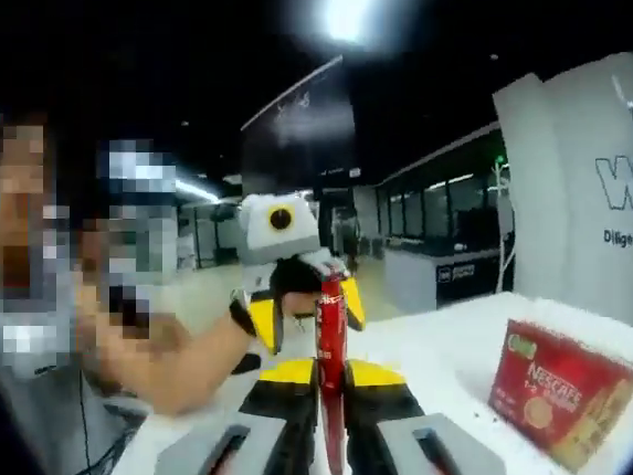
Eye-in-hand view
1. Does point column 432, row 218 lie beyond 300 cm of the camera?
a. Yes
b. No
a
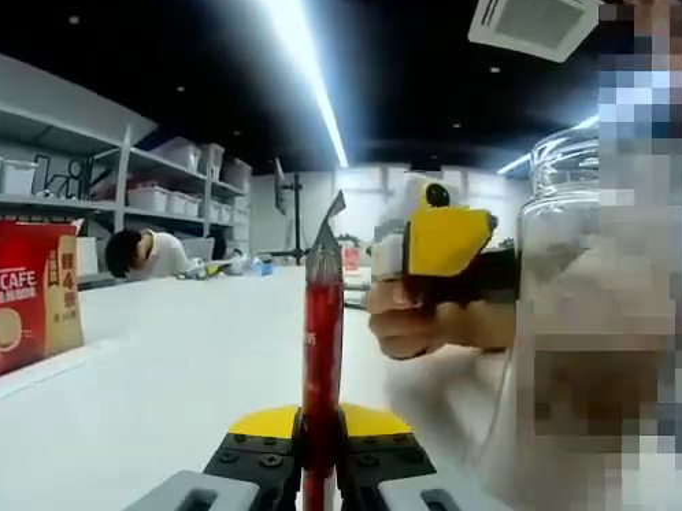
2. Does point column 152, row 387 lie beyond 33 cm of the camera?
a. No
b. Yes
a
